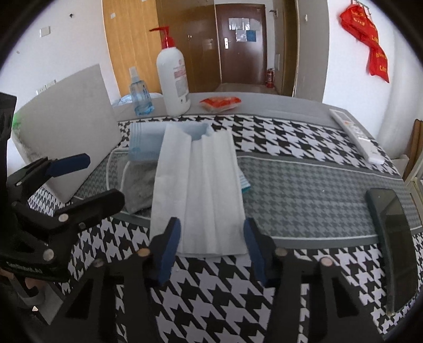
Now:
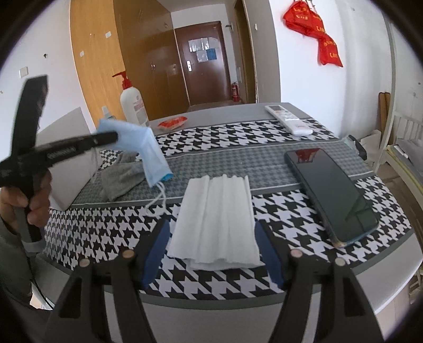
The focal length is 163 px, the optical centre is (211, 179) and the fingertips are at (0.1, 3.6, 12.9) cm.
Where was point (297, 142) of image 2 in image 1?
[370, 172]
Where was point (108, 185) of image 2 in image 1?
[128, 187]
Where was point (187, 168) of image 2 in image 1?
[253, 183]
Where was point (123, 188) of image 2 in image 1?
[150, 196]
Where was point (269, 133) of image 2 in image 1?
[342, 150]
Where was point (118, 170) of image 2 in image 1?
[144, 163]
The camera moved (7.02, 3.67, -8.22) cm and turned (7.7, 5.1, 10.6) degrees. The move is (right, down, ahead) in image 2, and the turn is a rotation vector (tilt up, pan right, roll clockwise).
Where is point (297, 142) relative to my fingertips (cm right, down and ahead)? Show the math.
Match in image 1: (370, 172)
Lens distortion: too large to triangulate
Depth ≈ 26.7 cm
Right of the camera ≈ 16.1 cm
Down from the camera ≈ -6.9 cm
Offset = (right, down, depth) − fingertips = (16.1, -6.9, 26.7) − (0.1, 3.6, 12.9) = (16.0, -10.5, 13.8) cm
Is that point where the fingertips would close? no
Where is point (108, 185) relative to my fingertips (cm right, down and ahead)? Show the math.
Match in image 1: (128, 187)
Lens distortion: large, but it has little effect on this depth
Corrected for the turn = (128, 187) rotated by (-7.7, -5.1, -10.6) degrees = (112, 228)
Parallax in y = 228 − 185 = 43 px
Pixels from centre = 228 − 179 = 49 px
Depth = (focal length × move down − pixels from centre × move ahead) ÷ parallax = (163 × 3.67 − 49 × (-8.22)) ÷ 43 = (598.21 − (-402.78)) ÷ 43 = 1000.99 ÷ 43 = 23.3 cm
Right of the camera ≈ -17.3 cm
Down from the camera ≈ 0.9 cm
Offset = (right, down, depth) − fingertips = (-17.3, 0.9, 23.3) − (0.1, 3.6, 12.9) = (-17.4, -2.7, 10.4) cm
Is that point where the fingertips would close? no
